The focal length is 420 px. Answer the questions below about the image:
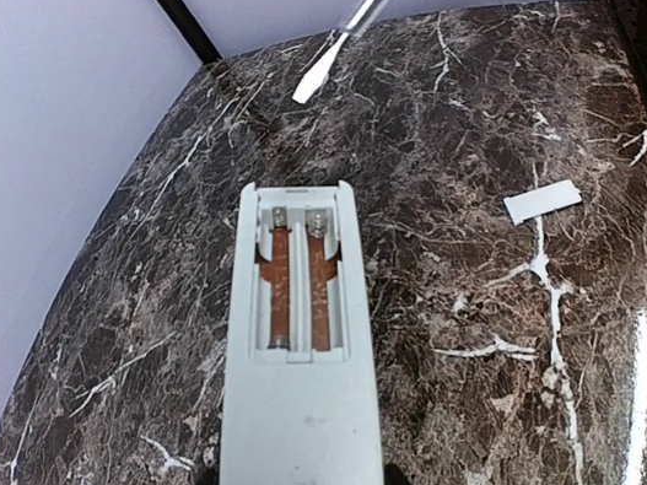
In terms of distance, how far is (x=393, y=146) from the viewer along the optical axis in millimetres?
409

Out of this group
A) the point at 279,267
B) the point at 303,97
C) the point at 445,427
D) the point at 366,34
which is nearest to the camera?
the point at 279,267

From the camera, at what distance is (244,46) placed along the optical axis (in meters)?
0.792

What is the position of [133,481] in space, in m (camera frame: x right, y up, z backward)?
(-0.166, -0.211, -0.303)

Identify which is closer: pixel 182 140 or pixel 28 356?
pixel 28 356

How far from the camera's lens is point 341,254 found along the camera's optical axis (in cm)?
11.5

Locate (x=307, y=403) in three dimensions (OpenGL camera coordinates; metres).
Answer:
(-0.003, -0.035, -0.088)

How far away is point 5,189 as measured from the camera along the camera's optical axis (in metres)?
0.474

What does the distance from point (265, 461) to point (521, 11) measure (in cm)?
59.5

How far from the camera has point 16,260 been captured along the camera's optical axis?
0.493 metres

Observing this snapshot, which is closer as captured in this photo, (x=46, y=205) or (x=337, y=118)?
(x=337, y=118)

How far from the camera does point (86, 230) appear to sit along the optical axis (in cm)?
59.8

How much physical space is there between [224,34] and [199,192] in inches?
18.24

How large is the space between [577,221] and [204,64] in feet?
2.564

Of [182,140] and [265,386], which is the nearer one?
[265,386]

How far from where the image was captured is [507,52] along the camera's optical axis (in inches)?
16.84

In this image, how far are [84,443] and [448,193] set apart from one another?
1.410ft

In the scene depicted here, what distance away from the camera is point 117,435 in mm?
339

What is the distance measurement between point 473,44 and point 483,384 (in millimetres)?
401

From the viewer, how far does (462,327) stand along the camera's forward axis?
0.280m

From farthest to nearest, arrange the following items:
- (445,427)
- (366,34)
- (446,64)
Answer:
(366,34) > (446,64) > (445,427)

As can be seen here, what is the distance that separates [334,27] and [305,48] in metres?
0.122

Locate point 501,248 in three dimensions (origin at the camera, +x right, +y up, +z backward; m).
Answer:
(0.135, -0.004, -0.301)
